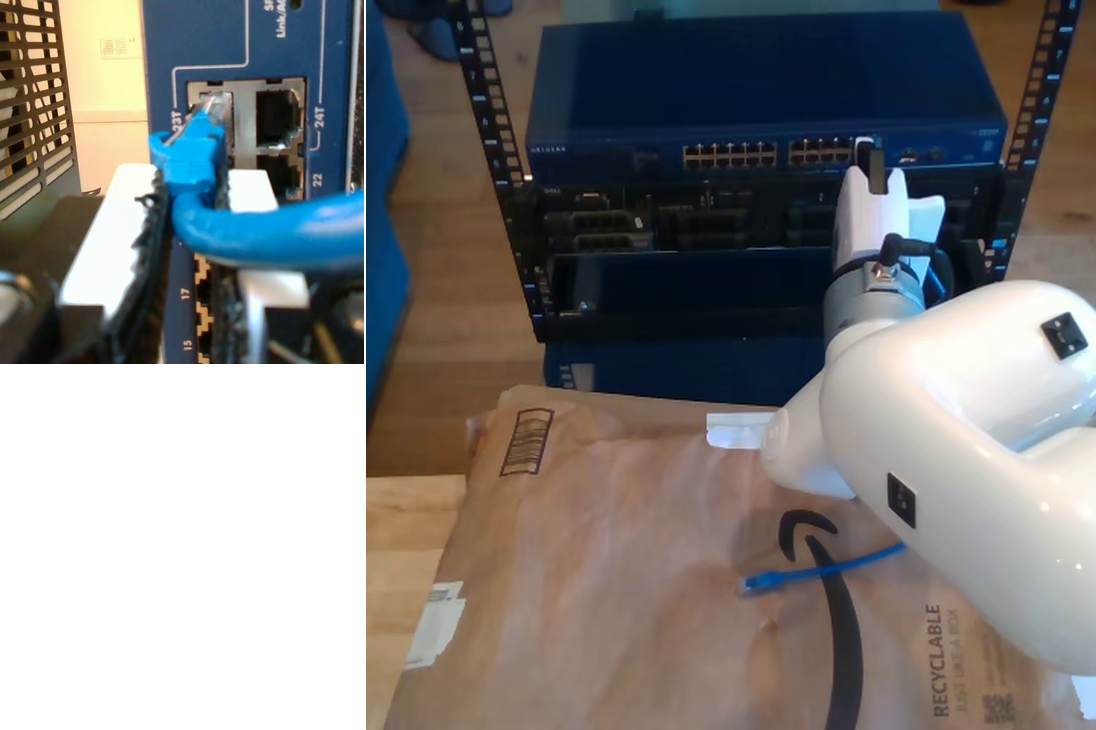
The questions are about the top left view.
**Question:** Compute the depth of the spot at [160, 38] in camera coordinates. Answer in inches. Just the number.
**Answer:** 4.0

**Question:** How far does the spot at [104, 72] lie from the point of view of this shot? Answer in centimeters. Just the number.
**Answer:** 263.7

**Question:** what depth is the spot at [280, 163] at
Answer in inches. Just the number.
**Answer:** 4.3

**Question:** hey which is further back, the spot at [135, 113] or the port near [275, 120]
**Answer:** spot at [135, 113]

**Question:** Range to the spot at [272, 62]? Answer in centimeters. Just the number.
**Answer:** 10.1

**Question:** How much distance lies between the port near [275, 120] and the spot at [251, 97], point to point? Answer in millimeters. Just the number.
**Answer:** 8

